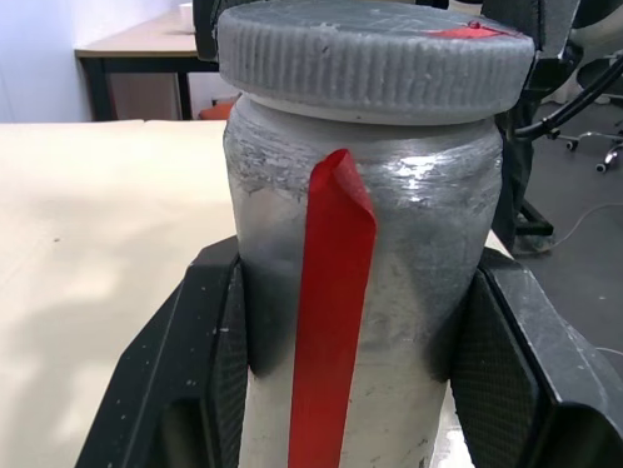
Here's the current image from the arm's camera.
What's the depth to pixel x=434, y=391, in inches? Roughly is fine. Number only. 3
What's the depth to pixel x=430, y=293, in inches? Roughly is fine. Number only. 3
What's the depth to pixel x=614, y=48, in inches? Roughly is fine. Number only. 12
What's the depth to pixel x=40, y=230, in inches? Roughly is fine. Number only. 18
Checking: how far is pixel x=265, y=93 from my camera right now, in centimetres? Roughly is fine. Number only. 6
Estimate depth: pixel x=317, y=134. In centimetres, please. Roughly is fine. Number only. 6
